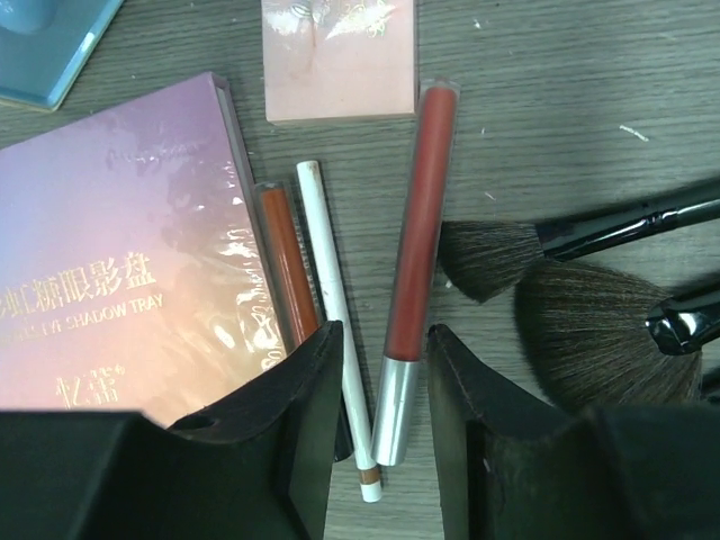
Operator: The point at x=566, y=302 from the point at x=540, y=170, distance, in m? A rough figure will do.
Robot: 0.04 m.
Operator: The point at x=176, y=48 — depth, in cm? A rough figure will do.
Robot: 19 cm.
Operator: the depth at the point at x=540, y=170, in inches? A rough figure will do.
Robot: 6 in.
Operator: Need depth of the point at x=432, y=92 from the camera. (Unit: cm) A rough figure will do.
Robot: 16 cm.
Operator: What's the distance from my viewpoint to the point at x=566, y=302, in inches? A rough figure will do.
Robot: 6 in.
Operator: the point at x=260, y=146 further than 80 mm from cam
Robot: Yes.
